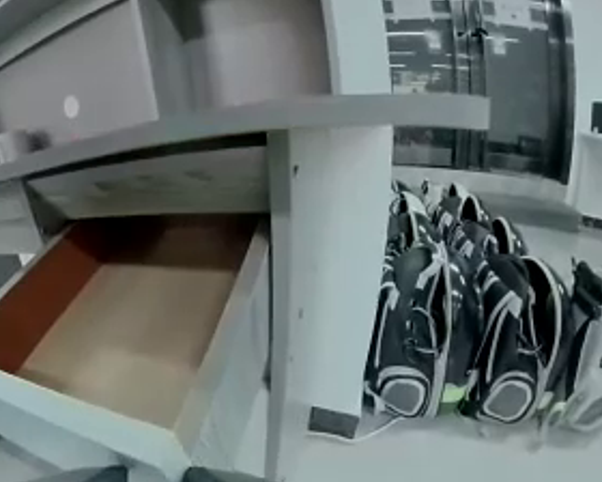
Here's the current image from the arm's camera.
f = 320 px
**If you measured straight from point <173, 250> to point <99, 265> with a ruler, what would you get, in cm? Just the number.**
7.4

**Please tell me the depth of point <162, 13> as seen from the camera. I need it in cm. Just the number.**
46.4

**Tell me the distance from the camera to point <99, 265>. I need it in cm. Just the number.**
26.8

